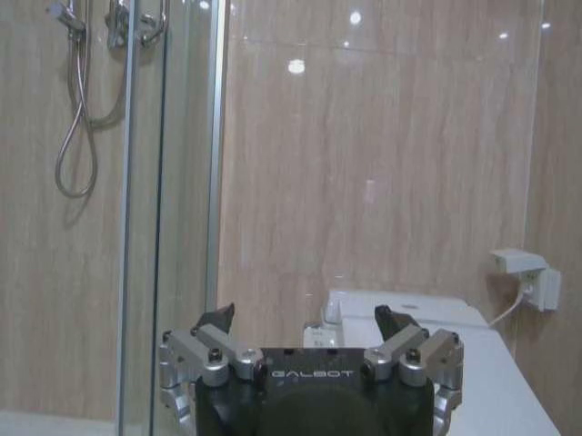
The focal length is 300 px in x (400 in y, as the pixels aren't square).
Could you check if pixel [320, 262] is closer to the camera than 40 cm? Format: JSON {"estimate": false}
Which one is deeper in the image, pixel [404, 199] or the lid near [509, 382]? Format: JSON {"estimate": "pixel [404, 199]"}
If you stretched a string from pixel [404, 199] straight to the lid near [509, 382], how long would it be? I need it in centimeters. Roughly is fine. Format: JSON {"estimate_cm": 52}
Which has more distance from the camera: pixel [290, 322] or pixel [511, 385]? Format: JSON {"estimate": "pixel [290, 322]"}
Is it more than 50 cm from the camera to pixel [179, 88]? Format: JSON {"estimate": true}
